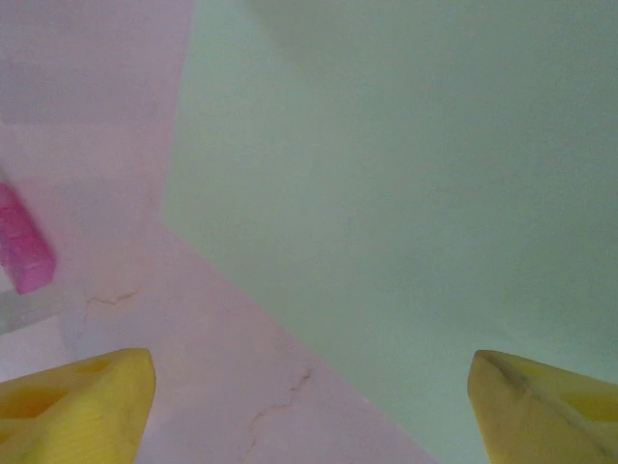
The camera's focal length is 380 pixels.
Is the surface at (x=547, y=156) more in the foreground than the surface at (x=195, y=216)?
Yes
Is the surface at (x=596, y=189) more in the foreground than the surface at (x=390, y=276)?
Yes
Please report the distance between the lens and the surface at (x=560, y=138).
About 8.9cm
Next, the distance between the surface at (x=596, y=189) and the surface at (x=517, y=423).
About 5.6cm
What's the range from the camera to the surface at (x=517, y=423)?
About 7.4cm
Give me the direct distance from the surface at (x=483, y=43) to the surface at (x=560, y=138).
About 3.0cm
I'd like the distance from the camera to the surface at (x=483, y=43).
About 9.4cm
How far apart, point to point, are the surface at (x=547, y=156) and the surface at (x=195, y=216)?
About 13.8cm
